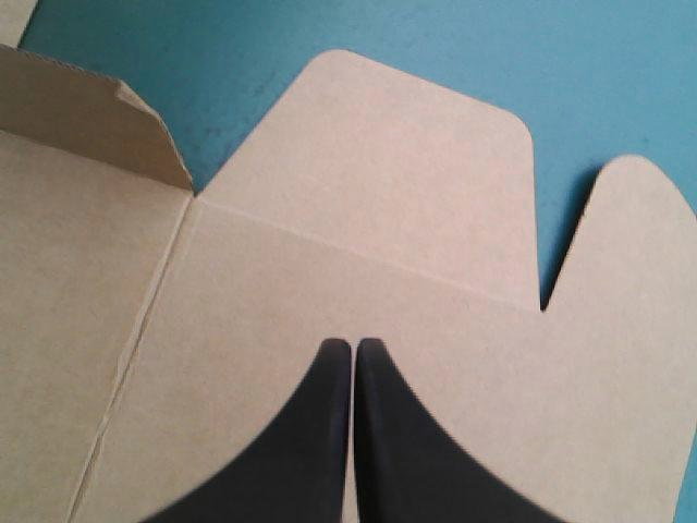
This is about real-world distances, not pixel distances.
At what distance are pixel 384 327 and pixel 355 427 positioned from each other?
0.167m

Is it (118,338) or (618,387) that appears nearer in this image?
(118,338)

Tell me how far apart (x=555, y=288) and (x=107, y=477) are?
0.779ft

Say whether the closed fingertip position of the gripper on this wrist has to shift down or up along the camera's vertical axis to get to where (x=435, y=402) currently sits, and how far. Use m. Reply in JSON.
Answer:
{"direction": "down", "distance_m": 0.052}

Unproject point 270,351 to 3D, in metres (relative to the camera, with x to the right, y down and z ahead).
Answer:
(-0.037, 0.056, 0.260)

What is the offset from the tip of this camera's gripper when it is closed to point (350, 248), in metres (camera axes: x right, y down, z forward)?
(0.000, -0.025, 0.148)

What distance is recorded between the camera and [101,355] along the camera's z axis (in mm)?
247

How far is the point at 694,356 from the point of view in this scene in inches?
11.69

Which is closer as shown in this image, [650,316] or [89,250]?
[89,250]

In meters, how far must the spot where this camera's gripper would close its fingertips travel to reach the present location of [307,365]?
0.144

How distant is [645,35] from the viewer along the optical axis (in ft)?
1.020

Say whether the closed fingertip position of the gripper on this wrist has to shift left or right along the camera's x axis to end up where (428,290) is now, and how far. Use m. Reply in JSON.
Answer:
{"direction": "right", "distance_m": 0.041}

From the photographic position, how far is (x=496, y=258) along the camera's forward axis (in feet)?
0.937

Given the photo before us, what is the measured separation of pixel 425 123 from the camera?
28.5 cm

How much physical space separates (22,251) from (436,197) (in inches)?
7.83

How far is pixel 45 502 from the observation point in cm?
23.8

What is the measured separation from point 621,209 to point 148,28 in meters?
0.264

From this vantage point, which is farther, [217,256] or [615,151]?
[615,151]

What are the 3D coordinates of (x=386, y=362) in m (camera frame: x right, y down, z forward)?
(0.008, 0.025, 0.106)

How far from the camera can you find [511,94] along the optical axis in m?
0.295

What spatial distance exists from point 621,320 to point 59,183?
0.958ft

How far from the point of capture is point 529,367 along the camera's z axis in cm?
28.2

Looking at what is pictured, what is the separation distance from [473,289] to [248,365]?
0.120 meters

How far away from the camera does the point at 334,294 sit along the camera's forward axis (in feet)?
0.879

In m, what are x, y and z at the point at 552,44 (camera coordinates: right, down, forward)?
(0.114, -0.107, 0.302)
